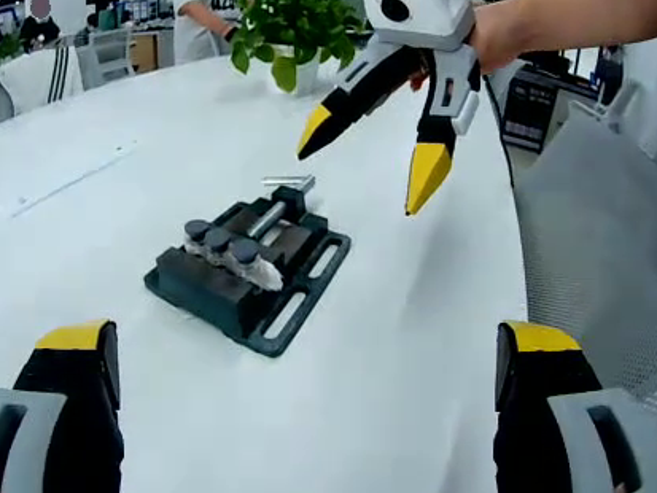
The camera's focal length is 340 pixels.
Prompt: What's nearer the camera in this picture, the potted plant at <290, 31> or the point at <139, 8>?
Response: potted plant at <290, 31>

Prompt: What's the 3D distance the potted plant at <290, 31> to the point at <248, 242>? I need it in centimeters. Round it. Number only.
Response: 64

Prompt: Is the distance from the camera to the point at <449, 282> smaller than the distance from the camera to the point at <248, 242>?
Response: No.

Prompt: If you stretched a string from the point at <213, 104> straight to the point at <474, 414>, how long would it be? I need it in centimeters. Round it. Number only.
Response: 77

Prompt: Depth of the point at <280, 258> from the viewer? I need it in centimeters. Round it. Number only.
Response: 26

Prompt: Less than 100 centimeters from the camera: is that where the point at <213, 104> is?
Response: Yes.

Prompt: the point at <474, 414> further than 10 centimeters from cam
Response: Yes.

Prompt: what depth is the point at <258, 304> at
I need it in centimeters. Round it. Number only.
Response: 24

